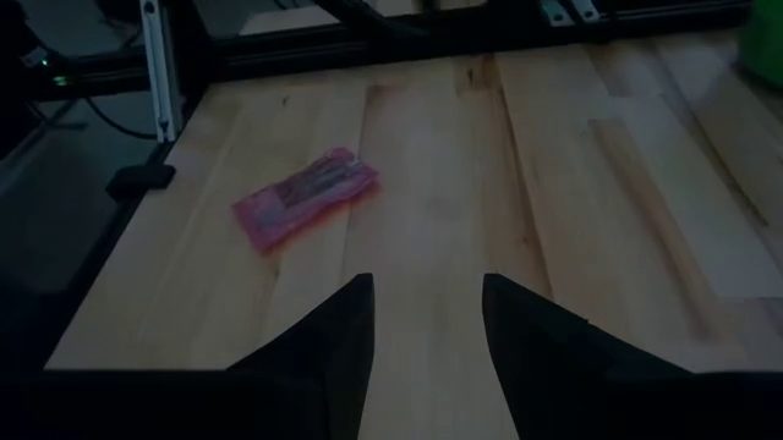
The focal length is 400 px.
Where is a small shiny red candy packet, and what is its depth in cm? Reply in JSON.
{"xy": [273, 213], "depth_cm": 31.6}
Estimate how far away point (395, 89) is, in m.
0.410
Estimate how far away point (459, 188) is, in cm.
31.3
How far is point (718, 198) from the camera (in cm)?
27.4
